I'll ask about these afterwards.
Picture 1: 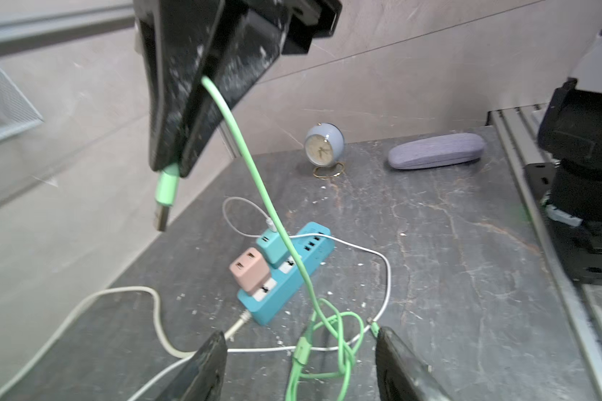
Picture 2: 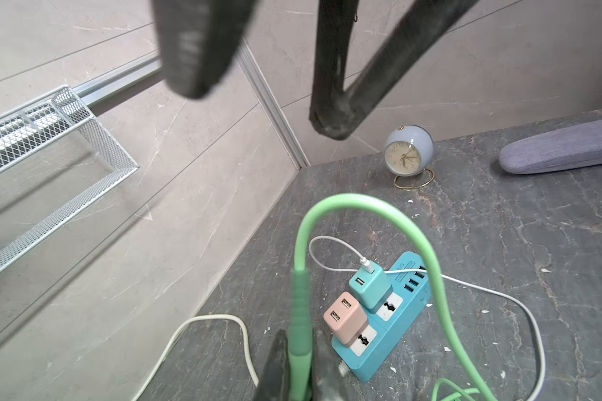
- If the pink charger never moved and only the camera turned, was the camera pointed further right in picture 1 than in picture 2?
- Yes
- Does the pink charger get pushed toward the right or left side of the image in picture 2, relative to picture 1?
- Right
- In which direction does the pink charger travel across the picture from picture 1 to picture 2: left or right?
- Right
